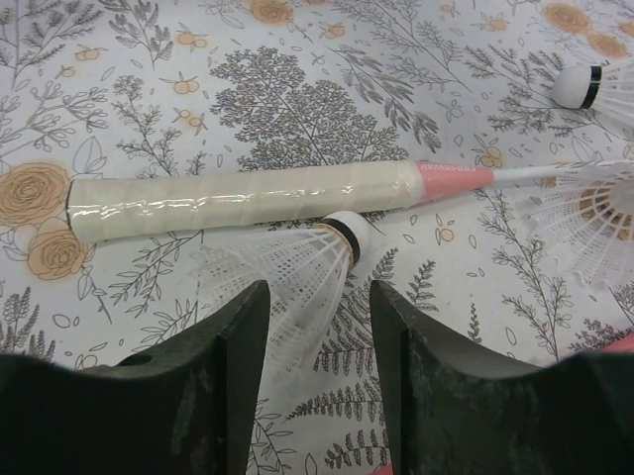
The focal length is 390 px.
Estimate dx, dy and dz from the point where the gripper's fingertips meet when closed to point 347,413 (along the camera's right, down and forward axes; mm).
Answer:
(13, 52, 12)

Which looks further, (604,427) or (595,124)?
(595,124)

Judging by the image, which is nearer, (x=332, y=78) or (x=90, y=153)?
(x=90, y=153)

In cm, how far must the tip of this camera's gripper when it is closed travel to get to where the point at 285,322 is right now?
3.5

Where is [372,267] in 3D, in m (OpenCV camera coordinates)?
(0.026, 0.013, 0.193)

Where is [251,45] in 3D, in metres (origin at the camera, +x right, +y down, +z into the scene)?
(-0.048, -0.135, 0.264)

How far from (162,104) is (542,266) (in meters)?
0.23

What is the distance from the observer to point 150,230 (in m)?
0.18

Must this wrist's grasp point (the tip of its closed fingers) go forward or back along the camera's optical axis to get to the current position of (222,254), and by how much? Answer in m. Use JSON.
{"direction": "forward", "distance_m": 0.040}

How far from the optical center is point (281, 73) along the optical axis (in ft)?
0.83

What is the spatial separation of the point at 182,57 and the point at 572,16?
0.31m

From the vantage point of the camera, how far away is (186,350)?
8.2 centimetres

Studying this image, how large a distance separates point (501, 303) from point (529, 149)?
11.0cm

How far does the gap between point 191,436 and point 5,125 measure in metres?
0.23

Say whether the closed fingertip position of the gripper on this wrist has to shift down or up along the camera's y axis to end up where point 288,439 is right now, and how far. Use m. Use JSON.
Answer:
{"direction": "down", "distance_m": 0.060}

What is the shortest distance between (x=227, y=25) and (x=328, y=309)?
0.715 ft

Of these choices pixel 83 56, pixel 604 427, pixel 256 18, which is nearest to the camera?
pixel 604 427

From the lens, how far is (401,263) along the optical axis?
0.643 ft

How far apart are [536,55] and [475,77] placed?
0.06 metres

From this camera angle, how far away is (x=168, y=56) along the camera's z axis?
0.826 ft

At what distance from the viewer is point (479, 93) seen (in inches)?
10.31

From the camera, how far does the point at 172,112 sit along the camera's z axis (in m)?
0.23

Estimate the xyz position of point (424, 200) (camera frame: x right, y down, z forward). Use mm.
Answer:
(54, -21, 201)

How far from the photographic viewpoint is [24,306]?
6.65 inches

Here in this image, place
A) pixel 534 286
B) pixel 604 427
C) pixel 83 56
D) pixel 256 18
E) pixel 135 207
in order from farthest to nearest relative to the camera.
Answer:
pixel 256 18
pixel 83 56
pixel 534 286
pixel 135 207
pixel 604 427

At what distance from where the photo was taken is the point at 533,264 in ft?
0.67

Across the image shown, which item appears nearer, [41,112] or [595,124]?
[41,112]
